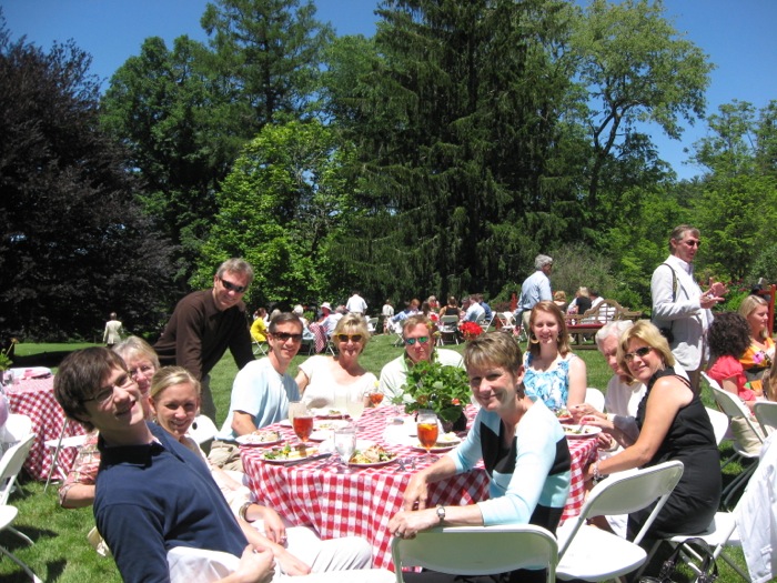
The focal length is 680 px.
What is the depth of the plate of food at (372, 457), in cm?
301.6
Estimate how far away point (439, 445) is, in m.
3.244
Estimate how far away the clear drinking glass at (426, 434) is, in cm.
317.0
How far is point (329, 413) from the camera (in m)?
4.152
